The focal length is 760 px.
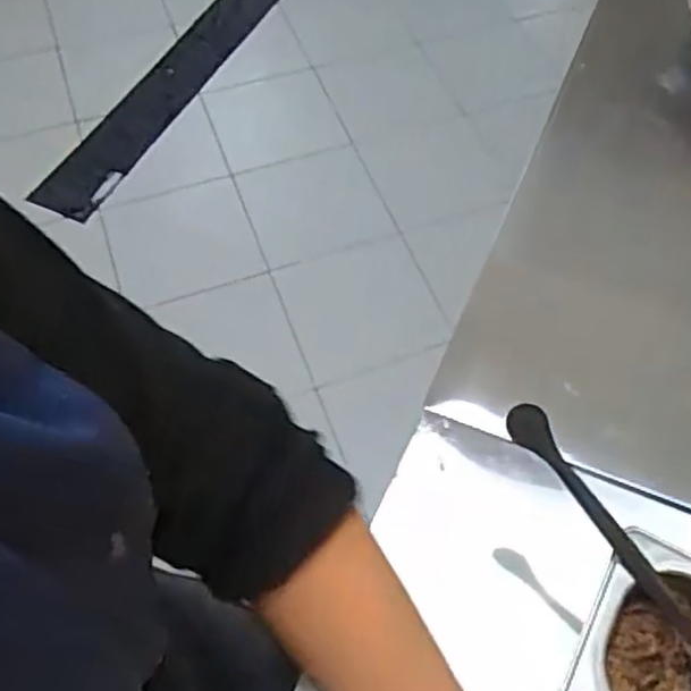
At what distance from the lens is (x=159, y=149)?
1920 millimetres

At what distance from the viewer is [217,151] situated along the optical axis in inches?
75.65

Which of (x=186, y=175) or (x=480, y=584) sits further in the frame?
(x=186, y=175)

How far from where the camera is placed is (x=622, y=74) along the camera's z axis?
2.837 ft

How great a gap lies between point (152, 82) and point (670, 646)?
6.240 ft

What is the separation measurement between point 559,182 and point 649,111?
1.224ft

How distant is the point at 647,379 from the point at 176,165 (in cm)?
121.8

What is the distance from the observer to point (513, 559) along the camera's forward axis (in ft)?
2.097

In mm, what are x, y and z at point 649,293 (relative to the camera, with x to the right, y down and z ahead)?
(542, -94, 1320)

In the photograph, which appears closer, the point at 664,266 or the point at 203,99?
the point at 664,266

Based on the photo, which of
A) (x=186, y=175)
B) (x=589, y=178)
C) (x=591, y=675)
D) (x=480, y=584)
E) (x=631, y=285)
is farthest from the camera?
(x=186, y=175)

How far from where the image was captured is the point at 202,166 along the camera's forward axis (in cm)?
186.7

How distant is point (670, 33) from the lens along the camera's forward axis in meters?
0.801

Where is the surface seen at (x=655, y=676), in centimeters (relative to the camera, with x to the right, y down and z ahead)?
(17.3, 18.4, 42.5)

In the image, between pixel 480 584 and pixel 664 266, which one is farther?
pixel 664 266

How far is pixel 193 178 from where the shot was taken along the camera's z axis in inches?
73.67

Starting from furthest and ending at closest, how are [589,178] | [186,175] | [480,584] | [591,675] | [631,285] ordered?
[186,175], [631,285], [589,178], [480,584], [591,675]

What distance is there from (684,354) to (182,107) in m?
1.362

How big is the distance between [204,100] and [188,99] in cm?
4.0

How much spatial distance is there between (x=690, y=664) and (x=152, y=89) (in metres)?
1.903

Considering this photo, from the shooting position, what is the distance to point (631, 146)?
1.081 meters

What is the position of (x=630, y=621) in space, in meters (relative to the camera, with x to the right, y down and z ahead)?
(0.161, 0.155, 0.429)

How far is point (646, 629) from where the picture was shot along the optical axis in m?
0.425
